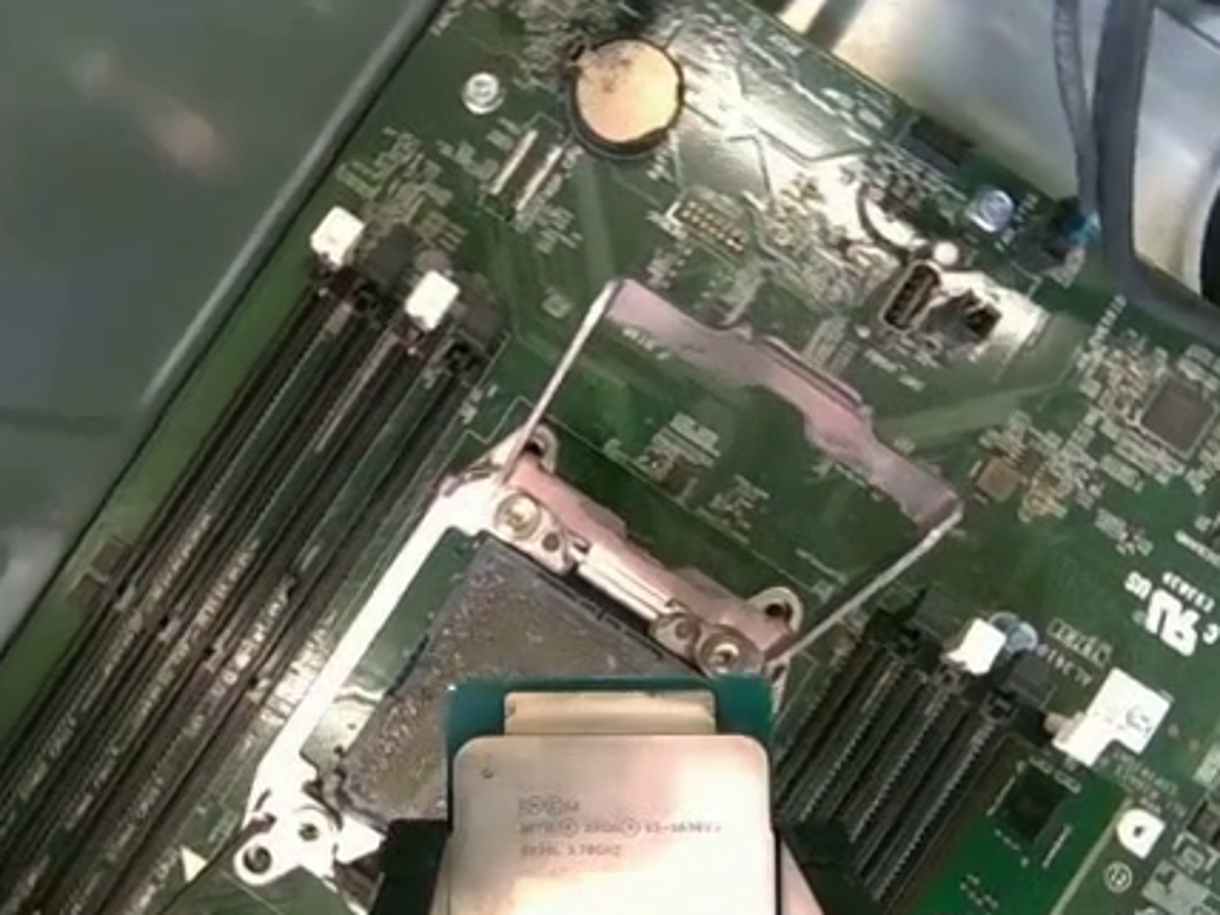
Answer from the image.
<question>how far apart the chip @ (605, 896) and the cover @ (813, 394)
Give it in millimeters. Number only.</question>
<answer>104</answer>
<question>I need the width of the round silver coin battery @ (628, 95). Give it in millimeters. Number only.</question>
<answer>21</answer>
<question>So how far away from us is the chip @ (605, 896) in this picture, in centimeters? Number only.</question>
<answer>15.1</answer>
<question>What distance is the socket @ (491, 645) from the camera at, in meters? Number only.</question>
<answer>0.212</answer>
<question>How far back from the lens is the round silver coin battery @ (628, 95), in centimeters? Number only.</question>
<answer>21.3</answer>
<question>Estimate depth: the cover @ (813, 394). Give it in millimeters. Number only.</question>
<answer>216</answer>
